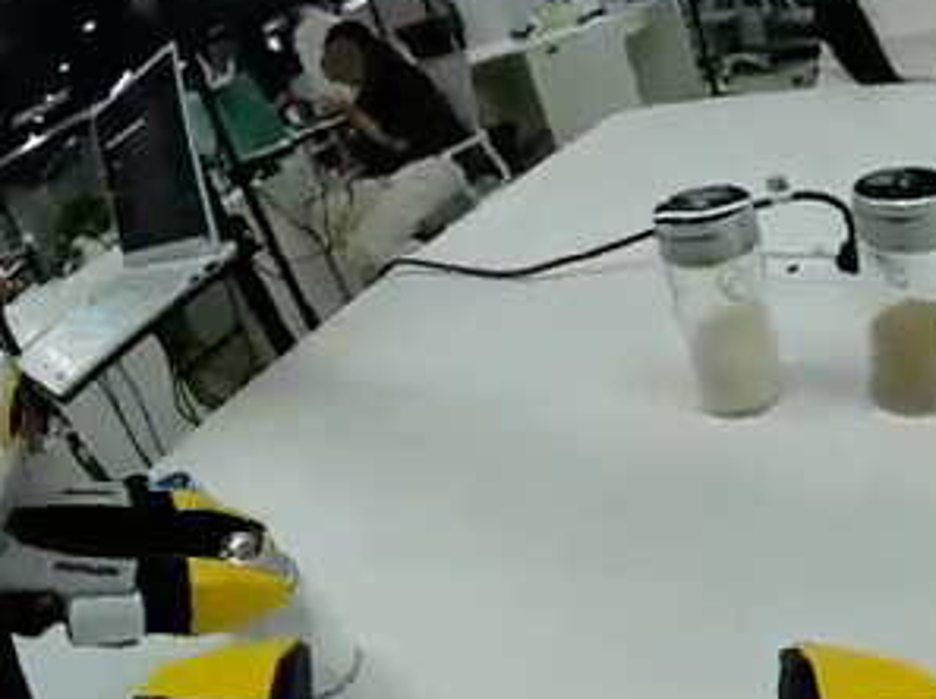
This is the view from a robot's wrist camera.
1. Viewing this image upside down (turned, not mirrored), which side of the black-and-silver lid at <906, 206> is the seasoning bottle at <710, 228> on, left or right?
right
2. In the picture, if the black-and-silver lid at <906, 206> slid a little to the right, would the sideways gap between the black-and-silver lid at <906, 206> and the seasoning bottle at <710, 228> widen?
yes
